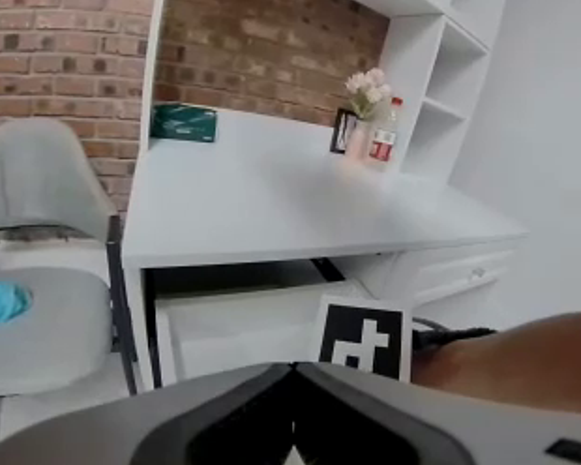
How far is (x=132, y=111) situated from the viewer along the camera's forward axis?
715 millimetres

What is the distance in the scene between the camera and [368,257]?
1.680ft

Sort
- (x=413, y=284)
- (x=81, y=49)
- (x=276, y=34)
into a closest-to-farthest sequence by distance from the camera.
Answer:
(x=413, y=284) → (x=81, y=49) → (x=276, y=34)

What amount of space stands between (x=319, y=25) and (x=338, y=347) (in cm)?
98.2

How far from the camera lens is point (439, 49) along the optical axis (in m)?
0.904

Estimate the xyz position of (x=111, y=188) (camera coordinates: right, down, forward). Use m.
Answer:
(-0.569, -0.134, 0.799)

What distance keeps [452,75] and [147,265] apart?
45.62 inches

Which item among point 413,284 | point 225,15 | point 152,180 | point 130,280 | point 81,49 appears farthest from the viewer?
point 225,15

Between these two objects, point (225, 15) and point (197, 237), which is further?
point (225, 15)

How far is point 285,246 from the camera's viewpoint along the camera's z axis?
327mm

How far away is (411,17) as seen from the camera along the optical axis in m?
0.714

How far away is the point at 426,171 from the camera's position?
3.419ft

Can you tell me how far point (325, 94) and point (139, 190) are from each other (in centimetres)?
79.5

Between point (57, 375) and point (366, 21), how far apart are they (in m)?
1.307

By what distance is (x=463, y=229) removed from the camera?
21.43 inches

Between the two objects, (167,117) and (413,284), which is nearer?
(413,284)

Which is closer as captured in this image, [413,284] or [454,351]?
[454,351]

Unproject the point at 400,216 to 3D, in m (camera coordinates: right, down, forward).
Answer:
(0.208, -0.029, 0.515)

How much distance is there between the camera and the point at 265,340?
442 millimetres

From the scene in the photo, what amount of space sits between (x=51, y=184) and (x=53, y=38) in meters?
0.401

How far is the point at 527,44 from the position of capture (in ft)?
2.783

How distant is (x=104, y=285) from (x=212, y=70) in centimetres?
67.7

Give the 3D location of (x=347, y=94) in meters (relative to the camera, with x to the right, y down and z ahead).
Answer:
(0.215, -0.516, 0.973)
